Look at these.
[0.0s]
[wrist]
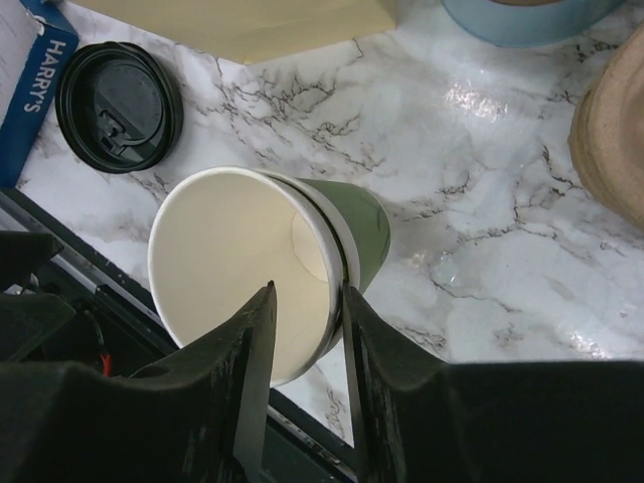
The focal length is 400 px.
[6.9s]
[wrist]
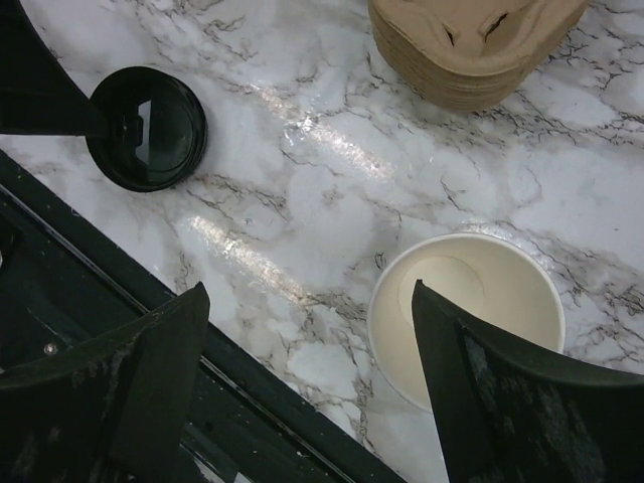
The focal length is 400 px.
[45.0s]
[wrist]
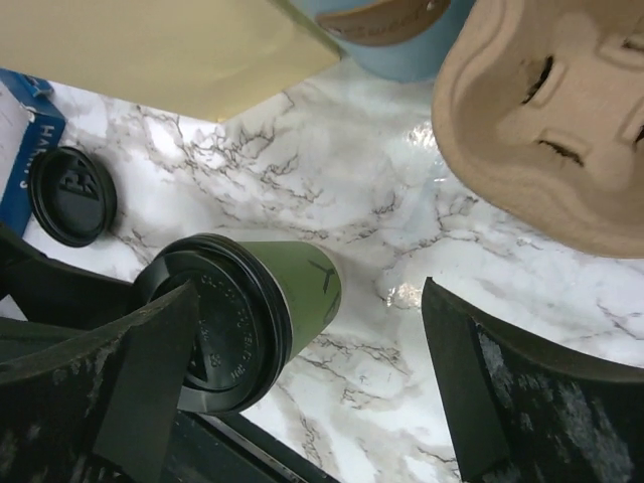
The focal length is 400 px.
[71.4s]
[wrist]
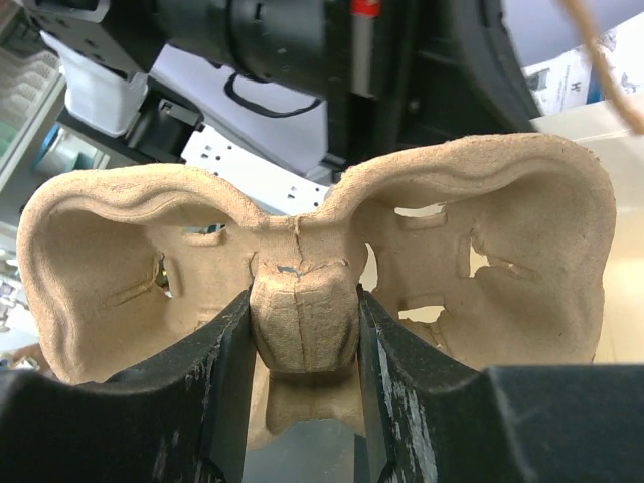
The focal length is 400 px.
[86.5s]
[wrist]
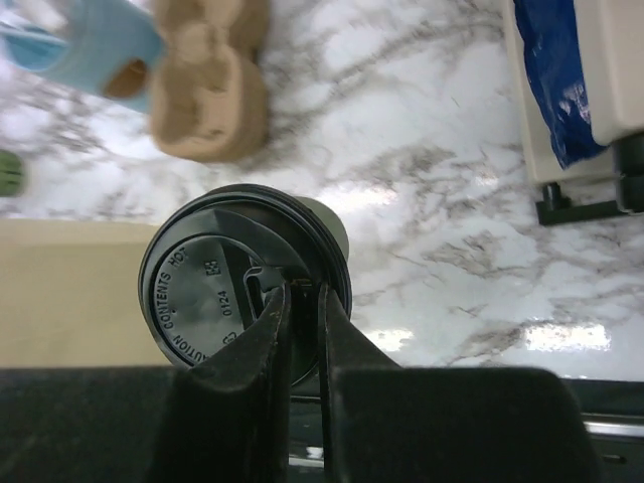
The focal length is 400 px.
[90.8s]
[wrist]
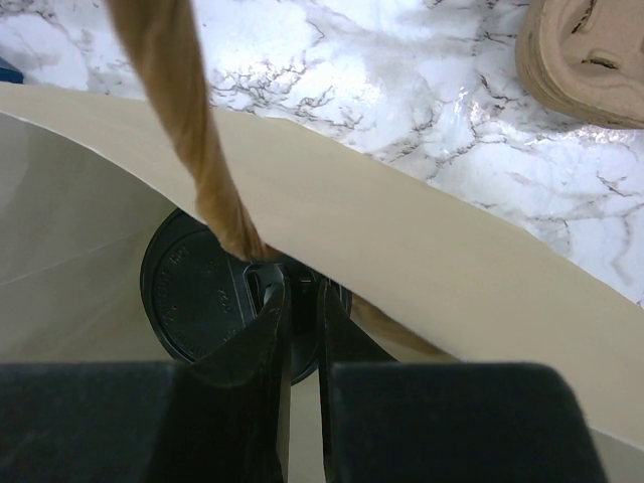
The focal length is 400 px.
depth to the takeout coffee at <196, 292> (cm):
15.9
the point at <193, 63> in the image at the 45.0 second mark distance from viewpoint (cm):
20.5
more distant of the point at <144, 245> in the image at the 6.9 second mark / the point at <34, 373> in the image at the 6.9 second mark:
point at <144, 245> in the image at the 6.9 second mark
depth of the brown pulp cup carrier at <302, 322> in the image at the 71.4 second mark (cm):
12.8
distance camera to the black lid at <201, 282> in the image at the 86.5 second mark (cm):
15.7
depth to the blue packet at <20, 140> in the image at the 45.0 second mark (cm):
36.8
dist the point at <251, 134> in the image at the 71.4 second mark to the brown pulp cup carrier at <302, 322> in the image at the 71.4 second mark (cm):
67.7
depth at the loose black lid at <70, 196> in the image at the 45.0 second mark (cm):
37.6
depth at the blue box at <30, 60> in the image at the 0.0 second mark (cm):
32.0
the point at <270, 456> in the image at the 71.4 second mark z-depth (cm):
57.9
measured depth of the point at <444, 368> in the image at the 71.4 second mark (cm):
7.3
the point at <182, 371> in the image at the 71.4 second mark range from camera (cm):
7.2
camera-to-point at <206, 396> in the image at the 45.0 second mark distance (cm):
18.5
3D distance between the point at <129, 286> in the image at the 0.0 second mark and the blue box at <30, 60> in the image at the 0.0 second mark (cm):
20.4
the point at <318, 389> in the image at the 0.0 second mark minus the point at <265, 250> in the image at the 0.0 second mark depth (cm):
8.6
